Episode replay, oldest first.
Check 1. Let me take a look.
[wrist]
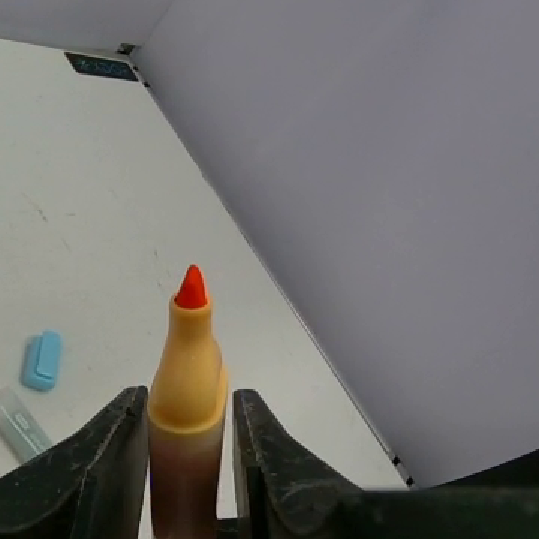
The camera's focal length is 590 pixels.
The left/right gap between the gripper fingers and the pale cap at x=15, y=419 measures 13.0cm left.
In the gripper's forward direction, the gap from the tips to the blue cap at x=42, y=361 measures 18.1cm.
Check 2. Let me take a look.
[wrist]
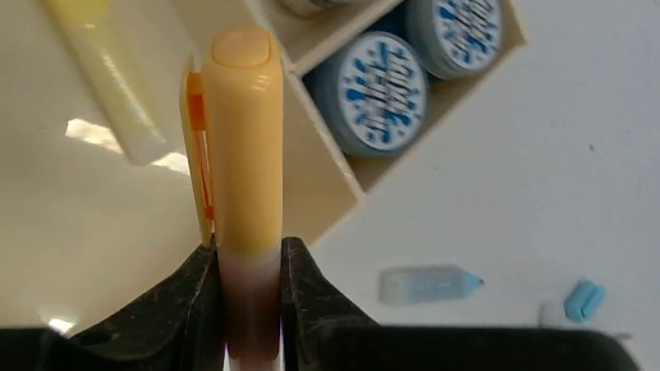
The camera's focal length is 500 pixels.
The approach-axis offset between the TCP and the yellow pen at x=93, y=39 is 12.4cm.
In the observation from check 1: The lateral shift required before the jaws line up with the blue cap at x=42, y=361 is 12.2cm left.
